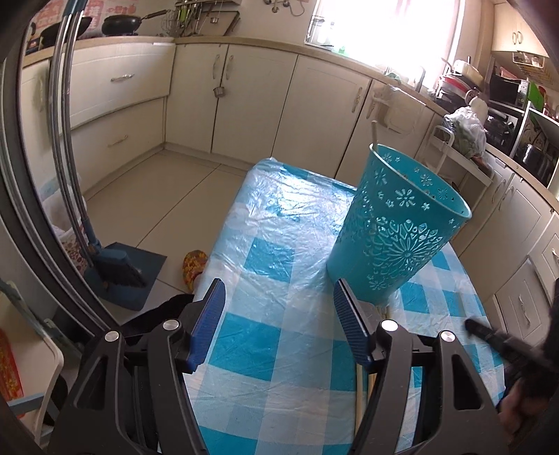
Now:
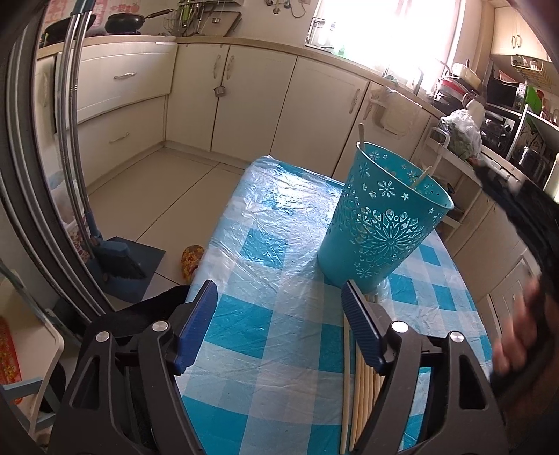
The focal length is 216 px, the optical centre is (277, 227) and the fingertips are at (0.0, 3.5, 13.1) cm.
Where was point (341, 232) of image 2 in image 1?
[353, 242]
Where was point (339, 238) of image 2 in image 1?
[351, 249]
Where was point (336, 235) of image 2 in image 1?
[348, 246]
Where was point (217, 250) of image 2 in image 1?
[219, 263]
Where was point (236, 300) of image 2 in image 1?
[241, 318]
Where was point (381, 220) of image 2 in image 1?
[398, 231]
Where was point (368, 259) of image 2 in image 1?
[382, 272]
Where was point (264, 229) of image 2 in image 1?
[269, 238]
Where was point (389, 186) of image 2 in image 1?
[409, 195]
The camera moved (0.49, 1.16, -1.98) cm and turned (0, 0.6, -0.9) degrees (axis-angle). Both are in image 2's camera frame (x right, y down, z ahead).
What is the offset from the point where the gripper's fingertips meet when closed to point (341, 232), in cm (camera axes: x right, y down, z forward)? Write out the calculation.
In image 1: (353, 242)
Lens distortion: too large to triangulate
Depth by eye ≈ 23.0 cm
Right of the camera ≈ 7.0 cm
Down from the camera ≈ 0.5 cm
Offset = (right, down, depth) − fingertips = (7.0, 0.5, 23.0) − (0.0, 3.5, 13.1) = (7.0, -3.0, 9.9) cm
Between the fingers? no
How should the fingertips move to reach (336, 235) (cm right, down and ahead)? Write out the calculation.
In image 1: (348, 246)
Lens distortion: small
Corrected for the turn = (348, 246) rotated by (0, -0.6, 0.9) degrees = (345, 247)
Disparity in y = 247 − 235 = 12 px
Pixels from centre = 247 − 227 = 20 px
Depth = (focal length × move down − pixels from centre × move ahead) / disparity = (216 × 1.16 − 20 × (-1.98)) / 12 = (250.56 − (-39.6)) / 12 = 290.16 / 12 = 24.2 cm
Right of the camera ≈ 6.8 cm
Down from the camera ≈ 0.9 cm
Offset = (right, down, depth) − fingertips = (6.8, 0.9, 24.2) − (0.0, 3.5, 13.1) = (6.8, -2.6, 11.1) cm
Between the fingers? no
